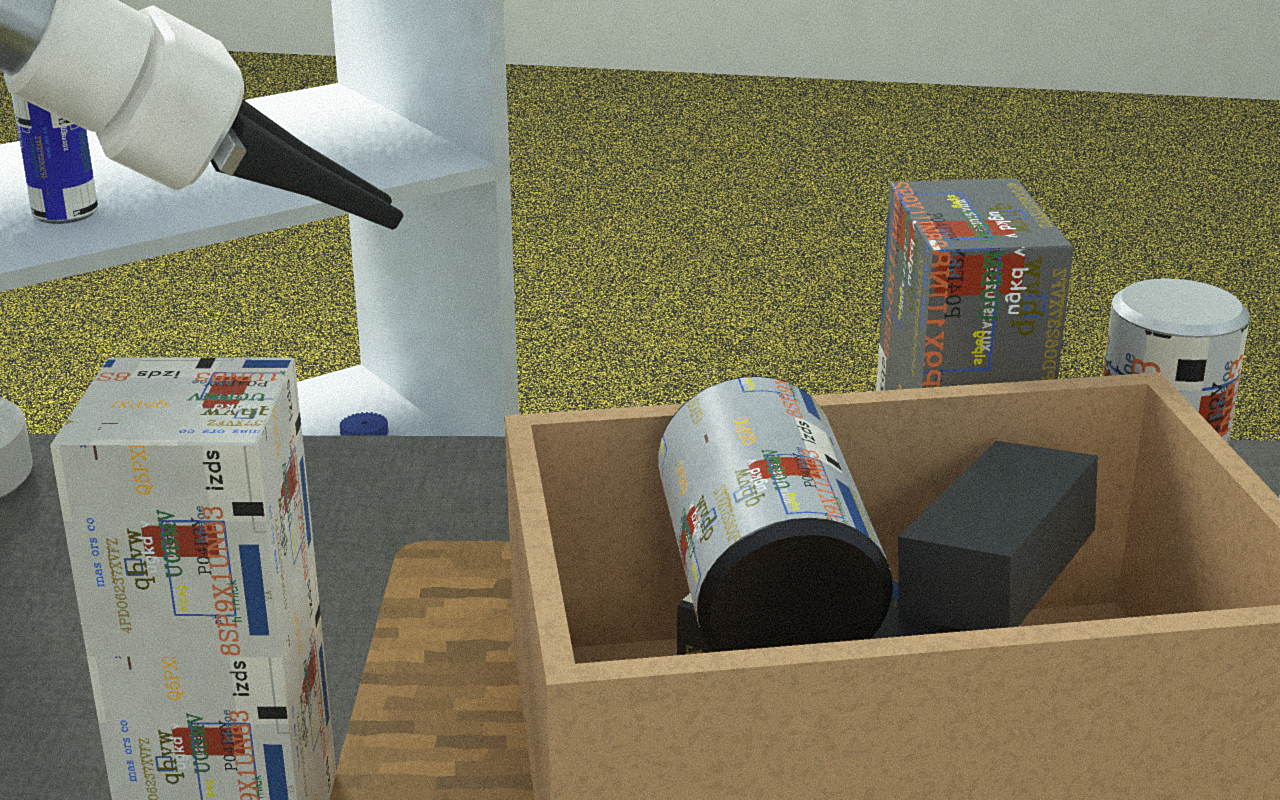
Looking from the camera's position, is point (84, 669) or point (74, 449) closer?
point (74, 449)

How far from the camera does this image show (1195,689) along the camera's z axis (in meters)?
0.624

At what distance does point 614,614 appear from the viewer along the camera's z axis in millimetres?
802

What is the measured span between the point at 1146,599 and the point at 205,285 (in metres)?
2.407

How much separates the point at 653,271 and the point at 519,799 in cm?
235.5

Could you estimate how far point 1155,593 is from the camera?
2.602 feet

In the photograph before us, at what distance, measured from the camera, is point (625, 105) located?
390.9cm

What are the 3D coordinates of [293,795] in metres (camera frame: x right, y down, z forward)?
(-0.129, 0.147, 0.649)

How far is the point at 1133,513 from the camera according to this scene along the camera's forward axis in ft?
2.665

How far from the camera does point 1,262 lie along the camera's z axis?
4.426 ft

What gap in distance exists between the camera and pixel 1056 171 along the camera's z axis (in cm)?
350.2

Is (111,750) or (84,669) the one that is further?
(84,669)

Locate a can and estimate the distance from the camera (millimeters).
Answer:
(770, 520), 631 millimeters

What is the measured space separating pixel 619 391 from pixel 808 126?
4.428 feet

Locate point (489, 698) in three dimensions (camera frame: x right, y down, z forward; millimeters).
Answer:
(-67, 133, 777)

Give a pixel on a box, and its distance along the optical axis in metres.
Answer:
(198, 579), 0.607 metres

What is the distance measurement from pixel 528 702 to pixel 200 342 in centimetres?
217.3

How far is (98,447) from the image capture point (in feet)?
1.916

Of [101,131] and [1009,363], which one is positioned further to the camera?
[1009,363]
